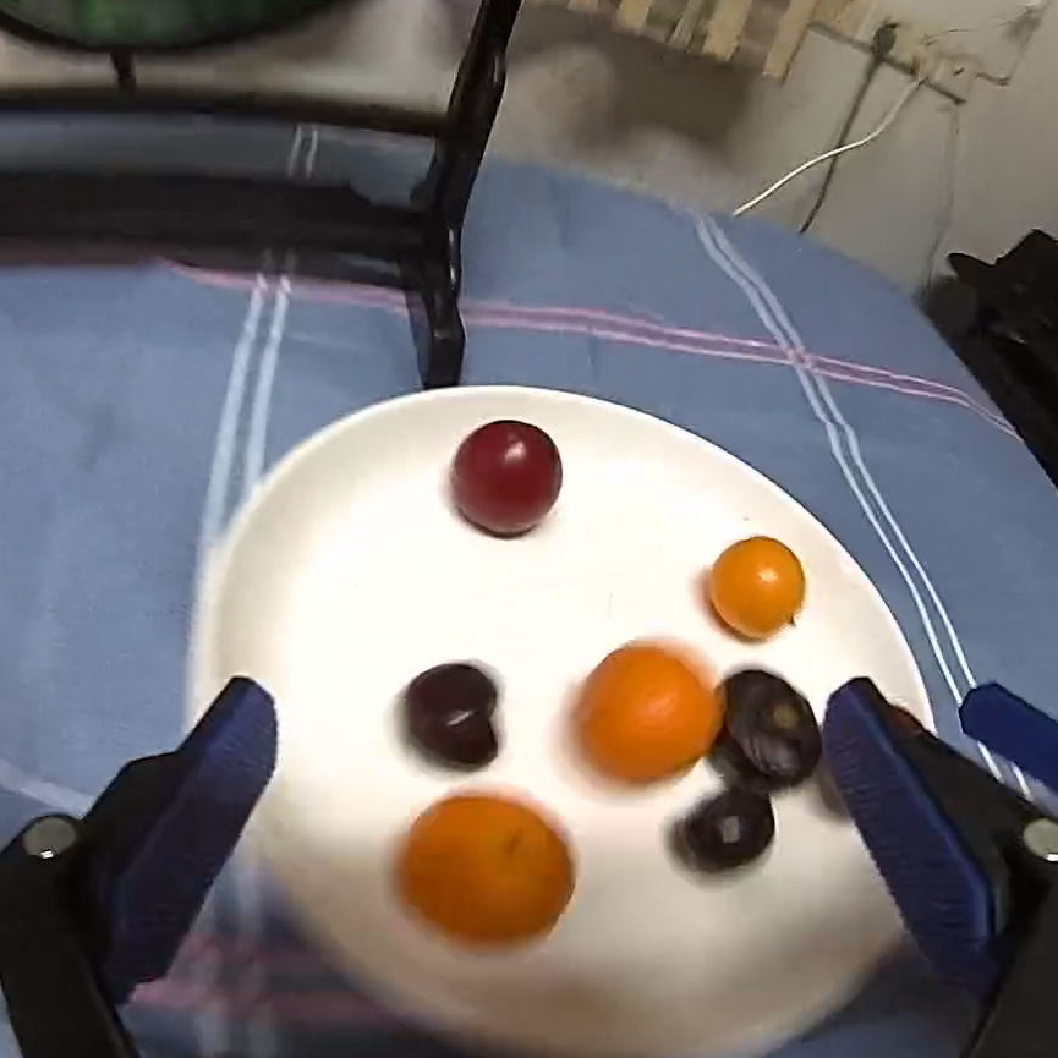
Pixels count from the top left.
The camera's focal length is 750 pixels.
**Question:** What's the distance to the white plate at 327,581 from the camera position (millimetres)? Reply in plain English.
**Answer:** The white plate at 327,581 appears at a camera distance of 243 mm.

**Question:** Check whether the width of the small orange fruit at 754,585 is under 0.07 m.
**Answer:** Yes

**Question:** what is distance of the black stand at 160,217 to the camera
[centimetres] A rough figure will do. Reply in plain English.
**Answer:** The black stand at 160,217 is at a depth of 32 cm.

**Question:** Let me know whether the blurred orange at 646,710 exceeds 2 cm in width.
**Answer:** Yes

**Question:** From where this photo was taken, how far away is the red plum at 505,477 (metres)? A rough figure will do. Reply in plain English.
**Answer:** In this image, the depth of the red plum at 505,477 is roughly 0.27 m.

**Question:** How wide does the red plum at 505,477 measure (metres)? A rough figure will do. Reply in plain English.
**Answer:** The breadth of the red plum at 505,477 is about 0.04 m.

